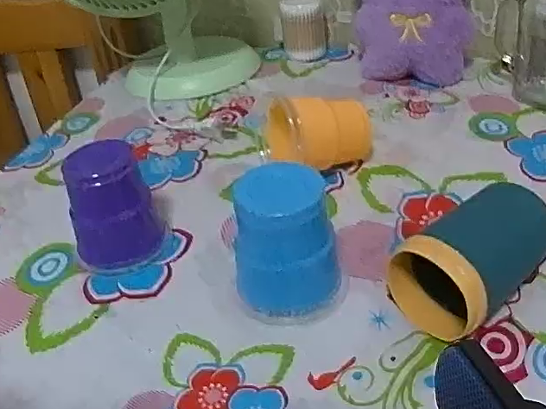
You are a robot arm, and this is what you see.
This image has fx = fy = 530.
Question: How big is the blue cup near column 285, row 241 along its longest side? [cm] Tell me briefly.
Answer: Estimated 9.4 cm.

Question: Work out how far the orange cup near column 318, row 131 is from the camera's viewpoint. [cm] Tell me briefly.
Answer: Estimated at 40.1 cm.

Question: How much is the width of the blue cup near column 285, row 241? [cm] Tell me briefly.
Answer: Around 6.0 cm, I'd say.

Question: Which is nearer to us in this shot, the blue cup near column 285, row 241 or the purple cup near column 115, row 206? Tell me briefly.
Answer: The blue cup is the nearer one.

